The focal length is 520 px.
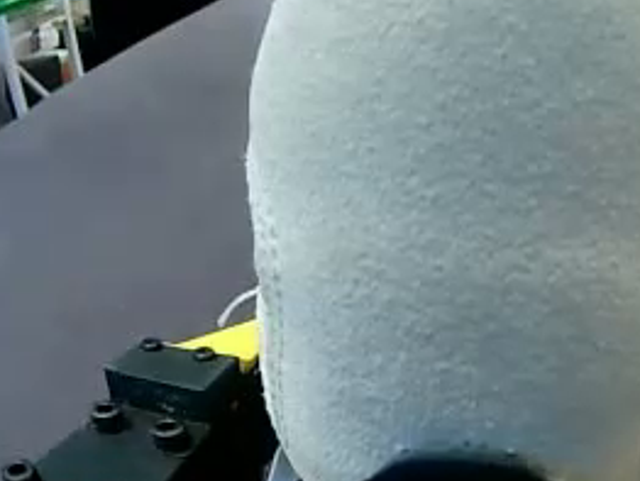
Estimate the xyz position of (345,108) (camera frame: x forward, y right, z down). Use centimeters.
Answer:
(5.3, 0.3, -1.4)

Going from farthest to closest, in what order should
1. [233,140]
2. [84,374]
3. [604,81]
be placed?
[233,140] > [84,374] > [604,81]

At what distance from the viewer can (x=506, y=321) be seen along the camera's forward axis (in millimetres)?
51

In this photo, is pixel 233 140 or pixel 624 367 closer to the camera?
pixel 624 367

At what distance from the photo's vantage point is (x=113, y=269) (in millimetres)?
210

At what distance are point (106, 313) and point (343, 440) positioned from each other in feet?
0.50

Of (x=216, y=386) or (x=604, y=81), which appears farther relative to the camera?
(x=216, y=386)

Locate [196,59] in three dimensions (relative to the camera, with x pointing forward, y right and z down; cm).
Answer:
(45.9, -12.4, -16.2)

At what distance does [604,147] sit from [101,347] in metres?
0.18

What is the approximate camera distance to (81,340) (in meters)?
0.18

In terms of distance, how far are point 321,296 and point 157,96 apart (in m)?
0.37

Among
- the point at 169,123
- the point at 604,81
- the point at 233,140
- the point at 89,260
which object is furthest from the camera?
the point at 169,123

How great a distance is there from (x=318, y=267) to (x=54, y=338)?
16.4 centimetres

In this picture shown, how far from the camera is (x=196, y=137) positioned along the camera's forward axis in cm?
30.7

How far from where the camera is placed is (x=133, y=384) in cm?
8.0

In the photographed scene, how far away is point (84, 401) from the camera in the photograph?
6.04 inches

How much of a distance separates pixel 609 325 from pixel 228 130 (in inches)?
11.21

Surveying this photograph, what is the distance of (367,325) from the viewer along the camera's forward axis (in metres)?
0.06

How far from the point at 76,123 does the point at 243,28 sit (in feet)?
0.84

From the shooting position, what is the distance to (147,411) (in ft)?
0.26

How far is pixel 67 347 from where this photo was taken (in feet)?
0.57

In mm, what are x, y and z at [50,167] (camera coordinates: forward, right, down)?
(310, -184, -37)

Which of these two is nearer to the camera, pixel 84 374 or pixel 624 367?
pixel 624 367
